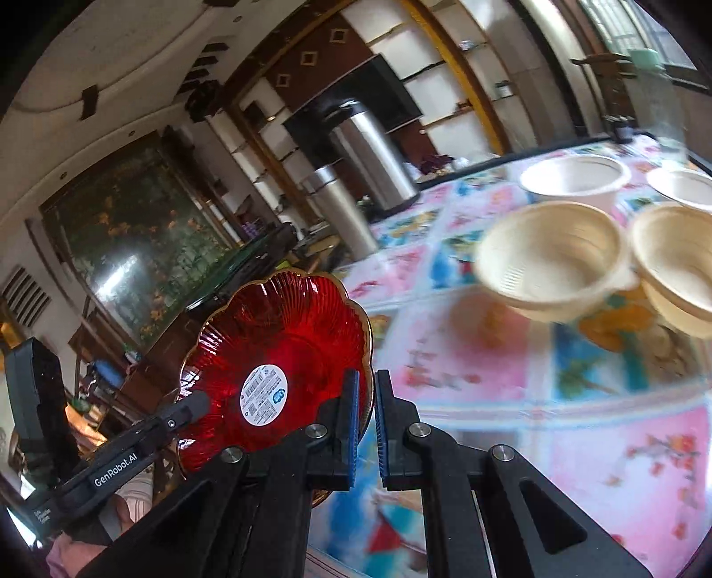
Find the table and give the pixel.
(579, 400)
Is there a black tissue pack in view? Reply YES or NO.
NO
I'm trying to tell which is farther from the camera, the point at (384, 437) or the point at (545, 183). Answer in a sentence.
Of the point at (384, 437) and the point at (545, 183), the one with the larger depth is the point at (545, 183).
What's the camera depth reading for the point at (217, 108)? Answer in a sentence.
The camera sees the point at (217, 108) at a depth of 2260 millimeters.
